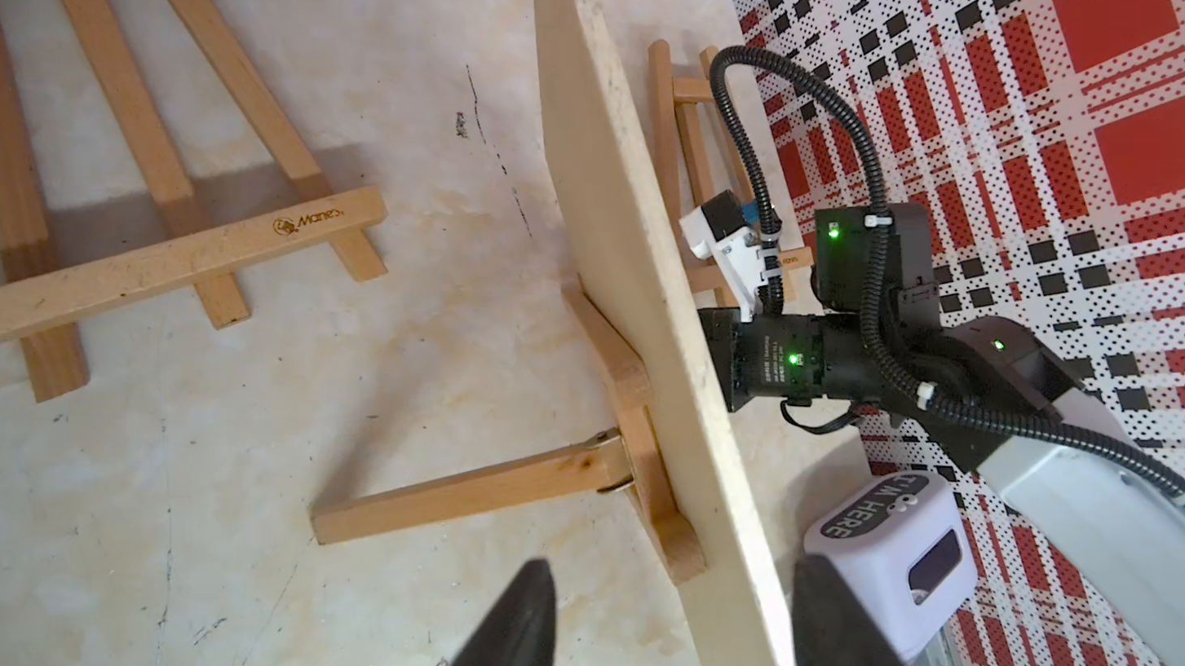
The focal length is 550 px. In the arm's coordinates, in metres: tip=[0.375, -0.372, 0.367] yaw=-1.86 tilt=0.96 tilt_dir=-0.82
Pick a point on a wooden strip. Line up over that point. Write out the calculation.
Wooden strip: at (19, 308)
Where the gripper would land: (385, 510)
Offset right in the image ≈ -0.167 m
Offset up in the image ≈ 0.089 m
Image right, in the arm's axes = (cos(yaw), sin(yaw)) = (cos(-1.86), sin(-1.86)) = (-0.285, -0.958)
Image up, in the arm's axes = (-sin(yaw), cos(yaw)) = (0.958, -0.285)
Move = offset right × image right + offset up × image up = -0.167 × (-0.285, -0.958) + 0.089 × (0.958, -0.285) = (0.133, 0.135) m
New position = tip + move = (0.375, -0.372) + (0.133, 0.135) = (0.508, -0.237) m
Distance to move = √(0.133² + 0.135²) = 0.190 m
Lined up before the move (within 0.02 m)? 0.190 ≥ 0.02, so no
